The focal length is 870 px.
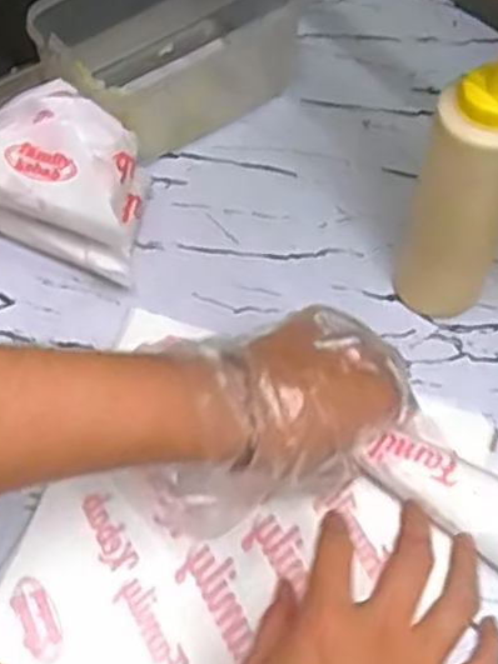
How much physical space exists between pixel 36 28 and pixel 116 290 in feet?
0.689

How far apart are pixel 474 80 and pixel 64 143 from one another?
279mm

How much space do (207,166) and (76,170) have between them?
12.6 cm

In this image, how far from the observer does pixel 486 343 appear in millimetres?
603

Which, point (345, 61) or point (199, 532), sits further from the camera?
point (345, 61)

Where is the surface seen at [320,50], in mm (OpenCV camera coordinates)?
(60, -239, 742)

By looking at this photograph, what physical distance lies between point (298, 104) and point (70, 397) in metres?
0.403

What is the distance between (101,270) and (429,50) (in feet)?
1.149

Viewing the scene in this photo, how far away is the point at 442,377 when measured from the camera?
23.16 inches

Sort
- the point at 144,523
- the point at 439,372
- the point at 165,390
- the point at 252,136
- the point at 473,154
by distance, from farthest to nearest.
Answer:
the point at 252,136 → the point at 439,372 → the point at 144,523 → the point at 473,154 → the point at 165,390

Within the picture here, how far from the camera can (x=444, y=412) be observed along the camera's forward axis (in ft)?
1.843

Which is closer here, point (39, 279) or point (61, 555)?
point (61, 555)

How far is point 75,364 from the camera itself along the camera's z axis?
1.350ft

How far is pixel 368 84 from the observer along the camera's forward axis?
0.727 meters

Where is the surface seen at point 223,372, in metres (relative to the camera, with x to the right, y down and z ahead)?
(-0.013, 0.020, 0.441)

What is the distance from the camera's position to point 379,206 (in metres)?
0.664

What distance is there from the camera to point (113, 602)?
1.651ft

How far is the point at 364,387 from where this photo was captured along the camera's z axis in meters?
0.483

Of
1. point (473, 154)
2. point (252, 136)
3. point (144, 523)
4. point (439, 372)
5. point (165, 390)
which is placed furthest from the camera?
point (252, 136)

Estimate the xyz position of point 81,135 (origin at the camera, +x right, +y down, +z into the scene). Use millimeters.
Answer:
(-118, -138, 600)

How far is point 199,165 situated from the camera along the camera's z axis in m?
0.679

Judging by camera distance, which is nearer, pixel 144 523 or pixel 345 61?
pixel 144 523

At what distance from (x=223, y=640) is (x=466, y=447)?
0.628 feet
